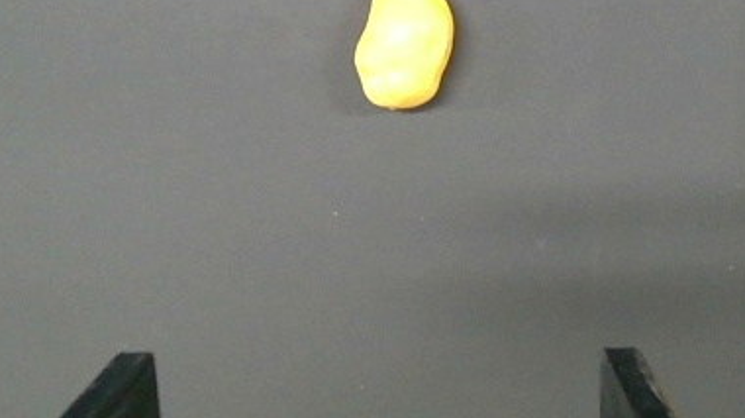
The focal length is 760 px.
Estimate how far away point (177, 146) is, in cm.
58.9
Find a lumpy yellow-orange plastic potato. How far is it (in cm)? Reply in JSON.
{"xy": [408, 36], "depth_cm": 52.2}
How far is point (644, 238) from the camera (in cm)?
58.5
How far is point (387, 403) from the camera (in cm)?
61.3
